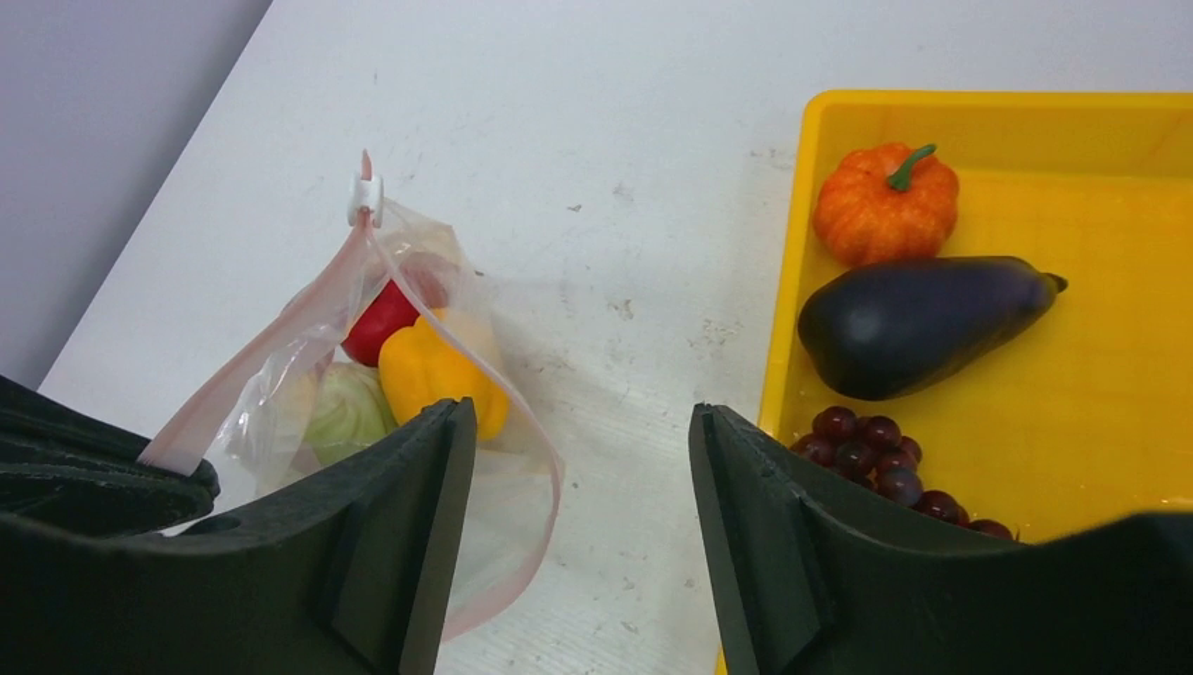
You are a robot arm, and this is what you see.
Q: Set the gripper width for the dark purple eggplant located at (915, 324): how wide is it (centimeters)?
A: Just about 6.3 centimeters.
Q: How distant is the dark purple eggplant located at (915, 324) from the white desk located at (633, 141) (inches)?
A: Around 10.4 inches.
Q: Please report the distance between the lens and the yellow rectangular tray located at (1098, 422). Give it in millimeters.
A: Its depth is about 336 millimeters.
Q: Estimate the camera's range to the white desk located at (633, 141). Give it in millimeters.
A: The white desk located at (633, 141) sits about 486 millimeters away.
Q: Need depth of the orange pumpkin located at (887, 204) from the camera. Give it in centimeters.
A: Its depth is about 35.5 centimeters.
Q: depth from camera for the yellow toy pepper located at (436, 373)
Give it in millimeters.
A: Looks like 366 millimeters.
